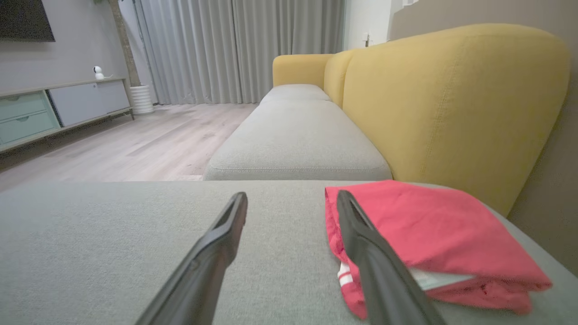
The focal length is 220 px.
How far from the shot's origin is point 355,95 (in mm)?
1187

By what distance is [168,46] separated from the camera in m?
3.31

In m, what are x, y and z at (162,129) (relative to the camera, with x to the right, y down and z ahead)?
(-1.307, -0.518, 2.264)

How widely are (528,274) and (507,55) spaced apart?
1.495 feet

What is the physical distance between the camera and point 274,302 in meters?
0.22

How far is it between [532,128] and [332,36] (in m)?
3.36

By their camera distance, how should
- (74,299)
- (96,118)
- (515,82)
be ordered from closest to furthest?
(74,299) → (515,82) → (96,118)

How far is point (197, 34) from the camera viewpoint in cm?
322.1

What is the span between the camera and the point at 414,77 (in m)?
0.56

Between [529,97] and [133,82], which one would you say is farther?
[133,82]

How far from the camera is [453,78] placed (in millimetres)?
458

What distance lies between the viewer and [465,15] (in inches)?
30.63

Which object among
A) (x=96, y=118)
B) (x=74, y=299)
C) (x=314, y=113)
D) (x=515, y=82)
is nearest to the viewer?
(x=74, y=299)

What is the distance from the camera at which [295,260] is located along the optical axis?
0.866ft

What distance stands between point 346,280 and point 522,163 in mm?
597

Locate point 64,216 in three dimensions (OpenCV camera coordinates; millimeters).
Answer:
(-372, 60, 351)

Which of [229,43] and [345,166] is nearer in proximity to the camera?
[345,166]

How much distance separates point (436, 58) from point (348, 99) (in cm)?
88.8

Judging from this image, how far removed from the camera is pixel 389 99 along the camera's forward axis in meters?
0.71

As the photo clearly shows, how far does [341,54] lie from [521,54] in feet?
5.14

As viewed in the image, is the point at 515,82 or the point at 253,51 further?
the point at 253,51

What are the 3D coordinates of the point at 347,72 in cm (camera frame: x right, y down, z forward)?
(37.5, -69.3, 142.5)

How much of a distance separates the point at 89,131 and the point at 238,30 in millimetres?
2344
